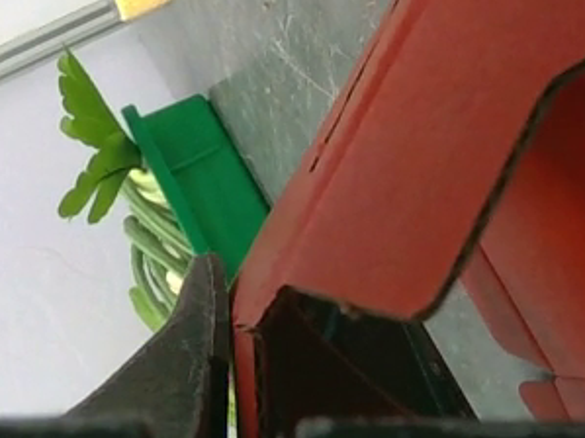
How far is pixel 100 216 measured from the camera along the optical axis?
20.61 inches

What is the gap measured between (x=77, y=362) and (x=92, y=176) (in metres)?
0.349

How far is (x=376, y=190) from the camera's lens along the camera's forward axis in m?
0.072

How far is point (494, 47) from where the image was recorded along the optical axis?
0.070 metres

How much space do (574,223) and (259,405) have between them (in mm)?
116

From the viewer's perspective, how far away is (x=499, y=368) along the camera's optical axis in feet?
0.874

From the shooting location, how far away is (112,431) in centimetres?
3.5

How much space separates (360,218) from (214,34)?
379 millimetres

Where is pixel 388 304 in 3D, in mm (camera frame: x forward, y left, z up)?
(69, -8, -8)

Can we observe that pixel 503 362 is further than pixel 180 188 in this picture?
No

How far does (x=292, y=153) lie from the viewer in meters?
0.397

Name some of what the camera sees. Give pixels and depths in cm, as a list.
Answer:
- paper box [517, 28]: 7.0 cm

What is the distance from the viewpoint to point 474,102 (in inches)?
2.75

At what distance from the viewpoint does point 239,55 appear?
39.7 centimetres

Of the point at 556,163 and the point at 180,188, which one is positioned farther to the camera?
the point at 180,188

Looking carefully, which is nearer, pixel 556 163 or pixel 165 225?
pixel 556 163

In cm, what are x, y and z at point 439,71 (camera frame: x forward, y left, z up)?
(7.2, -1.4, 1.4)
